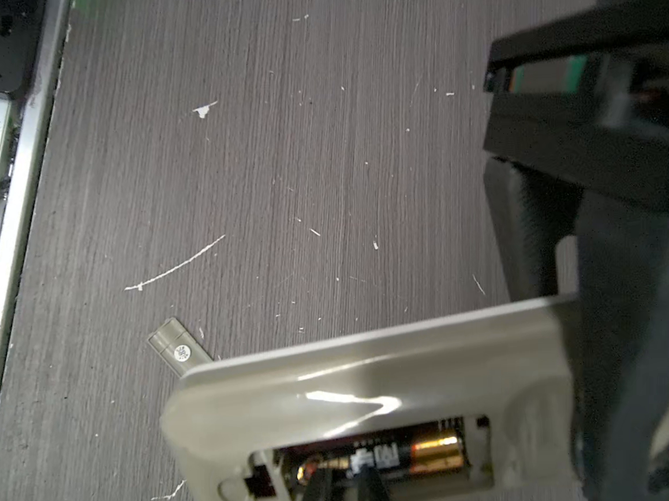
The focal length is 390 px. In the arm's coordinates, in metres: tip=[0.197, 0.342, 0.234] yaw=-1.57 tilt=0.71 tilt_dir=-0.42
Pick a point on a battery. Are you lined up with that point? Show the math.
Battery: at (423, 449)
Going straight down, the gripper lands at: (341, 486)
Offset right in the image ~ 0.018 m
Offset up in the image ~ 0.009 m
Image right, in the arm's axes = (cos(yaw), sin(yaw)) = (cos(-1.57), sin(-1.57)) = (0.001, -1.000)
Image up, in the arm's axes = (-sin(yaw), cos(yaw)) = (1.000, 0.001)
Move = offset right * image right + offset up * image up = 0.018 * (0.001, -1.000) + 0.009 * (1.000, 0.001) = (0.009, -0.018) m
Target = tip + move = (0.197, 0.342) + (0.009, -0.018) = (0.206, 0.324) m
Distance to move = sqrt(0.009**2 + (-0.018)**2) = 0.02012 m
Lined up (within 0.02 m)? 0.02012 >= 0.02, so no
